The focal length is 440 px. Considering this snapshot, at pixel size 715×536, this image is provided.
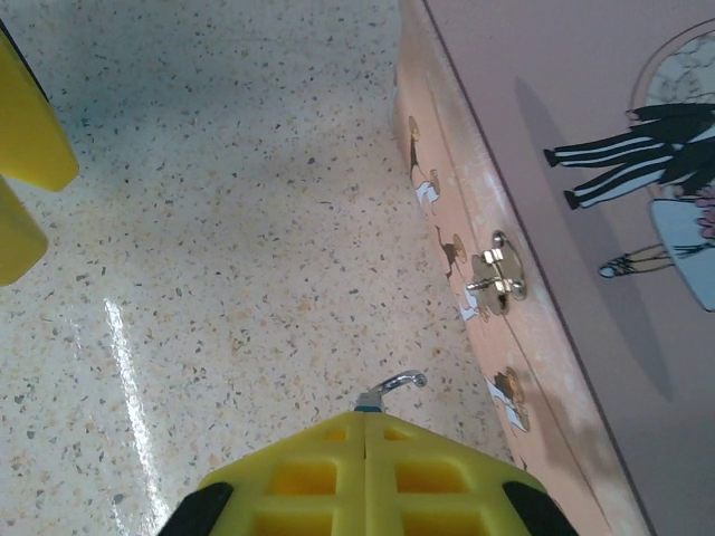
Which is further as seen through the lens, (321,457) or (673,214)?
(673,214)

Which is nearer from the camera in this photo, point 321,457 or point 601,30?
point 321,457

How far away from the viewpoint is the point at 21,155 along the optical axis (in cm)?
17.1

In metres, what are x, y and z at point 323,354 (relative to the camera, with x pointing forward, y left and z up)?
(0.199, 0.016, -0.037)

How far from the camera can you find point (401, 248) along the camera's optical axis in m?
0.215

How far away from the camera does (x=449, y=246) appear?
193 mm

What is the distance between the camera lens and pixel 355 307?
206 millimetres

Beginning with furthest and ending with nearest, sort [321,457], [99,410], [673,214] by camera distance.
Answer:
1. [99,410]
2. [673,214]
3. [321,457]

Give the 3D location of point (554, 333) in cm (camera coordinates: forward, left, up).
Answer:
(12.1, -5.5, -1.7)

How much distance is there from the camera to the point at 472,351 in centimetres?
20.1

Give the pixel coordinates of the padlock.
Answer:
[391,388]

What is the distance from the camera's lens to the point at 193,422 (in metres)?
0.189

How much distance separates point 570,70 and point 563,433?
0.117 m

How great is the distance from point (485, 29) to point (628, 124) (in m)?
0.057

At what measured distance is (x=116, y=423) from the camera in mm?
188

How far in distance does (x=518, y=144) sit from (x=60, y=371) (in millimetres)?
209

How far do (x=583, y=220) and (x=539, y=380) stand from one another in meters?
0.052

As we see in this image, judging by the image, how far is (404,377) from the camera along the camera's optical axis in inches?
7.67
